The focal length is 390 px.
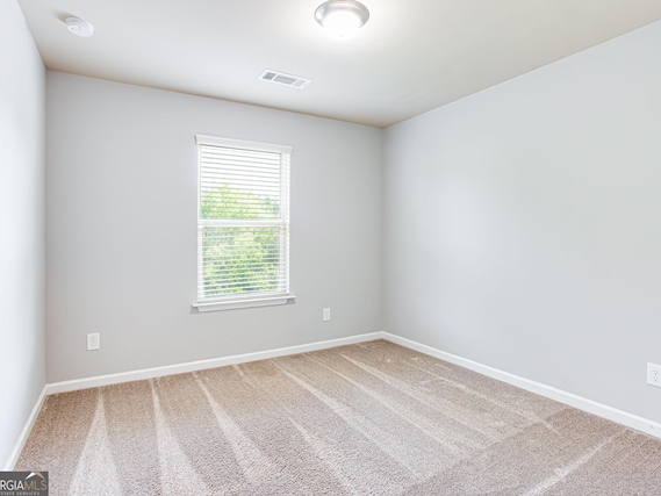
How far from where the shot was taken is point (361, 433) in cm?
240

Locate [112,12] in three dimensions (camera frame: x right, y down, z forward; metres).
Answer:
(-1.23, -1.33, 2.26)

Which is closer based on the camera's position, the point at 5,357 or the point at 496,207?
the point at 5,357

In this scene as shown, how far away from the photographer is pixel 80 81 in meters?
3.13

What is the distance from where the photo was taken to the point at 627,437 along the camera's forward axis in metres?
2.27

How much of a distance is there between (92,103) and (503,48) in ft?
10.2

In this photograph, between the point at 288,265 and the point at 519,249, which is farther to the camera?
the point at 288,265

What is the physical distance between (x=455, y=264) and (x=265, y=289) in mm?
1874

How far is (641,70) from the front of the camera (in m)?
2.33

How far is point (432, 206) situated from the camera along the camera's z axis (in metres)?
3.91

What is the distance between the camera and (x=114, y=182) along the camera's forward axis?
10.7ft

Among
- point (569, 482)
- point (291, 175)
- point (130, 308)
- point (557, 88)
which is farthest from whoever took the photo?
point (291, 175)

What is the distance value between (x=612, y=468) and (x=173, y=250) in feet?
11.2

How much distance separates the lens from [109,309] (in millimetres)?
3263

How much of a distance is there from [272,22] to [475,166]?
208 centimetres

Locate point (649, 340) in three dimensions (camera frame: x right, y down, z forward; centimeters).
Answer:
(195, 57, 232)

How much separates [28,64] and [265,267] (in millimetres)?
2309

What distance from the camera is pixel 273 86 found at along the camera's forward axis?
3.30m

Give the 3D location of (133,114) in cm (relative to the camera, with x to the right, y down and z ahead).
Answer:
(-163, -111, 331)

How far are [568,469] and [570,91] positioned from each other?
7.89ft

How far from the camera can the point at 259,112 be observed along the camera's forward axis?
382 cm

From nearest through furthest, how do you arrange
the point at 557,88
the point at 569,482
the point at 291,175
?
1. the point at 569,482
2. the point at 557,88
3. the point at 291,175

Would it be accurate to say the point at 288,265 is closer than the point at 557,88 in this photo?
No
